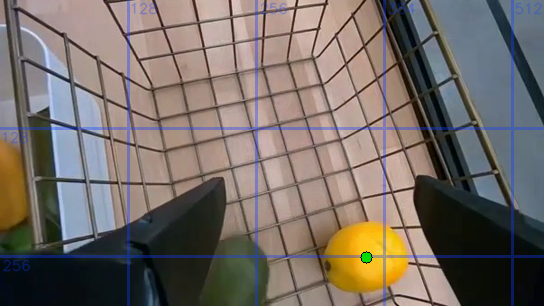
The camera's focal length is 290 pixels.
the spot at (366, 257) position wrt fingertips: Right 4.4 cm, down 9.0 cm, forward 6.7 cm.
